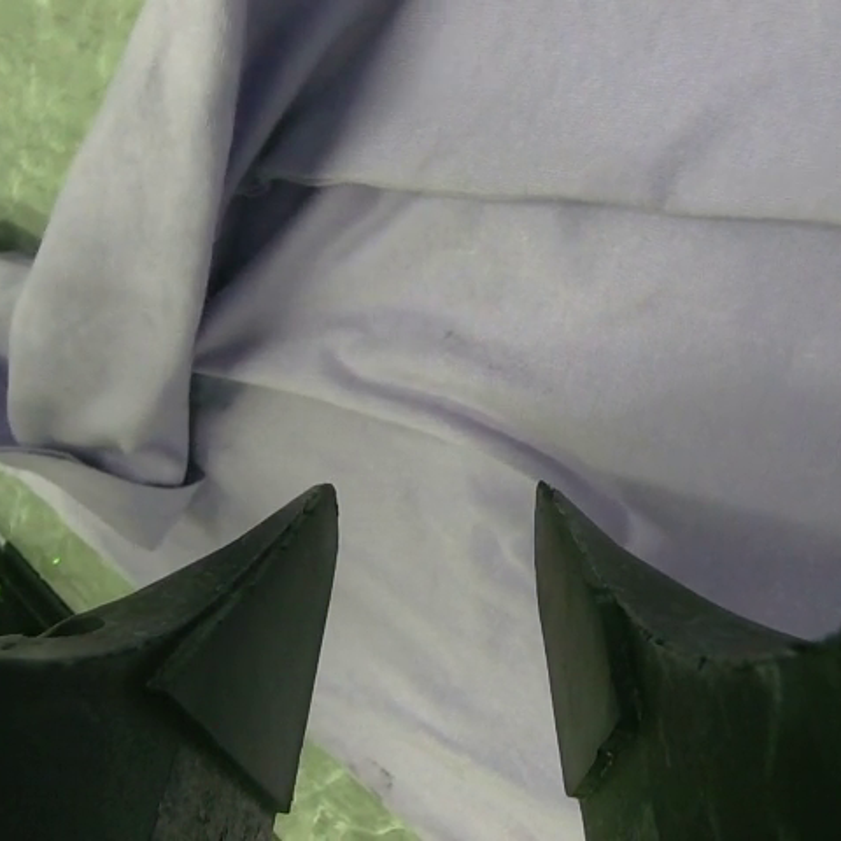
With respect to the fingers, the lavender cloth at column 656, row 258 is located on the right.
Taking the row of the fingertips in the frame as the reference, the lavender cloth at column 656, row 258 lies above it.
